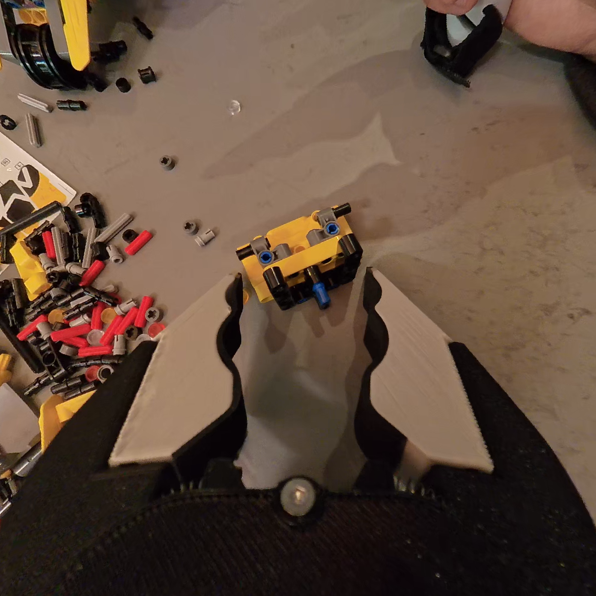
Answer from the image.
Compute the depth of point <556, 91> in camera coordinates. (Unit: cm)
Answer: about 17.0cm
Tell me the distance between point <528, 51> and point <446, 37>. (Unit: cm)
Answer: about 5.8cm
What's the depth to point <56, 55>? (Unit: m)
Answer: about 0.179m
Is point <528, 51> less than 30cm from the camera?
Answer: yes
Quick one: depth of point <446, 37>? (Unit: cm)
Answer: about 16.3cm
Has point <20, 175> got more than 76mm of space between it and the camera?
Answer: yes
